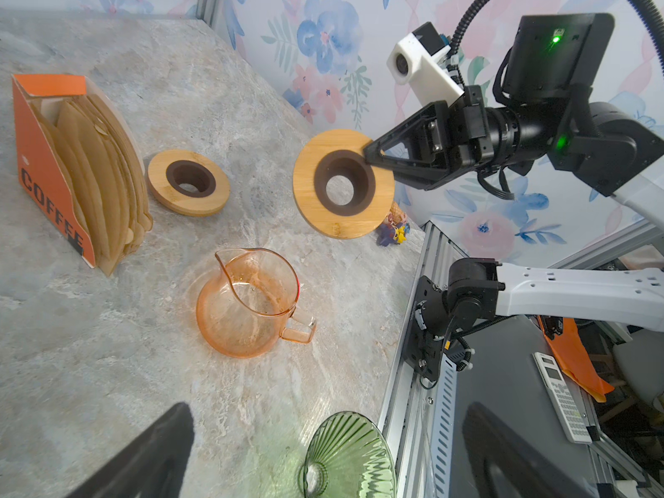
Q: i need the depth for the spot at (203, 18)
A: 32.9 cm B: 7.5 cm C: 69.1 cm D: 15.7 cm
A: C
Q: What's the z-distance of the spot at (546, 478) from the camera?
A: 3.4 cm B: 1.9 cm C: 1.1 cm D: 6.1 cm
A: D
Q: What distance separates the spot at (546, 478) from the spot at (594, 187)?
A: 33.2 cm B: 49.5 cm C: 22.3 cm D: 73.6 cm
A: A
